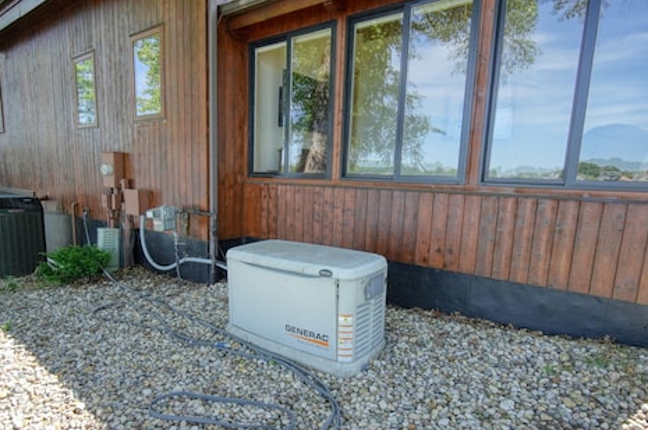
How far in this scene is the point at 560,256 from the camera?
302 centimetres

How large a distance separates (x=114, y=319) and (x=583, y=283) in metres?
3.97

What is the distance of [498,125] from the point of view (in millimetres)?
3333

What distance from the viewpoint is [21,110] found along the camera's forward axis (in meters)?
7.71

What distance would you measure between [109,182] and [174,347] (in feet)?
11.5

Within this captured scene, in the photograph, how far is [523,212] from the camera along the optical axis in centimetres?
316

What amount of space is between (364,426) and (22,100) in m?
8.99

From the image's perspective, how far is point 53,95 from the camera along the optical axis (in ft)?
22.3

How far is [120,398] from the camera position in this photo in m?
2.23

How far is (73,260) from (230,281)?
2.92 meters

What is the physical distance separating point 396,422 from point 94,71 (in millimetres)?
6362

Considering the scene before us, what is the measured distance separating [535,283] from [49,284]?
5321mm

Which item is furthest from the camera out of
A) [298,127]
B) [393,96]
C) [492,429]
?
[298,127]

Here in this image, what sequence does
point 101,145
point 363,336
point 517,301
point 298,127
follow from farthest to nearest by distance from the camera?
1. point 101,145
2. point 298,127
3. point 517,301
4. point 363,336

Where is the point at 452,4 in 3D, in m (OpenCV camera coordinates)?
(1.08, -1.77, 3.52)

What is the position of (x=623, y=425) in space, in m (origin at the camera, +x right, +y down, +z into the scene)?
(1.57, 1.12, 2.04)

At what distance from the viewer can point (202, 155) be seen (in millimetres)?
4476

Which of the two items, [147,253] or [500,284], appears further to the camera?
[147,253]

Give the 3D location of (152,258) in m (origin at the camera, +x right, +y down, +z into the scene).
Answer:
(-2.38, 0.61, 5.23)

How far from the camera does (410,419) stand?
209cm

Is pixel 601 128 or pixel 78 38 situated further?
pixel 78 38

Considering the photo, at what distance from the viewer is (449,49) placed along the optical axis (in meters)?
3.55
